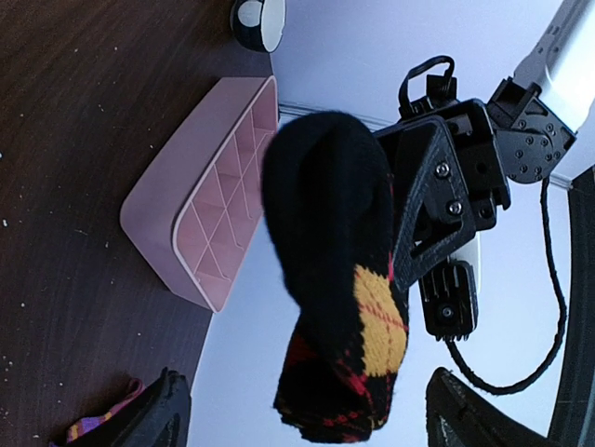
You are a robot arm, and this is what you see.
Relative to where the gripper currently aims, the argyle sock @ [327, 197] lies 0.4 cm to the right and 6.5 cm up.
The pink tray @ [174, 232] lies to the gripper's left.
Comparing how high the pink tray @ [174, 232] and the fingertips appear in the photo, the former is higher.
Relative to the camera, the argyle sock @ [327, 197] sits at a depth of 6.5 cm.
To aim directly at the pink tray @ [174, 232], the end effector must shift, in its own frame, down.
